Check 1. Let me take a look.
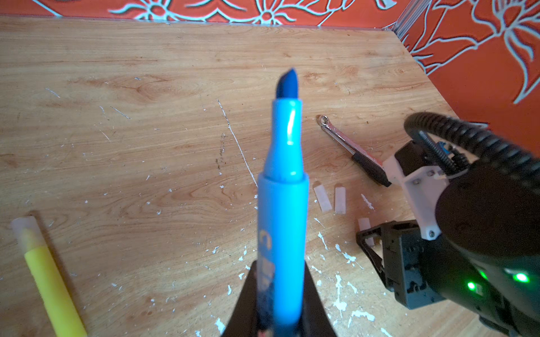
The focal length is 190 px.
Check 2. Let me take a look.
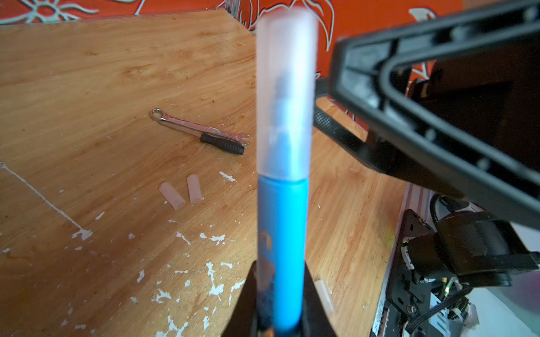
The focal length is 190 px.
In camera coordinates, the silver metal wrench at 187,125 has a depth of 33 centimetres.
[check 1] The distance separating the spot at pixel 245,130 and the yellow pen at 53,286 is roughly 26 centimetres.
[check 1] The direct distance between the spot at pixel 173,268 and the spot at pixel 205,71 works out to 29 centimetres.
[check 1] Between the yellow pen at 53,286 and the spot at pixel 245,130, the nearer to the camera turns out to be the yellow pen at 53,286.
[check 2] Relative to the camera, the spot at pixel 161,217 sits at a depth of 25 centimetres.
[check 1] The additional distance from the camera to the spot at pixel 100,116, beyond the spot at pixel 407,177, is 7 centimetres.
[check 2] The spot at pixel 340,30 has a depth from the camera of 51 centimetres.
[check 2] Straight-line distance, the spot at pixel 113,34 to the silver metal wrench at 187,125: 25 centimetres.
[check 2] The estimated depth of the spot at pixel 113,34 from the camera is 38 centimetres.
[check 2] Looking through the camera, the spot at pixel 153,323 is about 20 centimetres away.
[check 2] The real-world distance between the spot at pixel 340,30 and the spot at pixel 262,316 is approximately 61 centimetres.
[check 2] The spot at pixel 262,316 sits 6 centimetres from the camera.
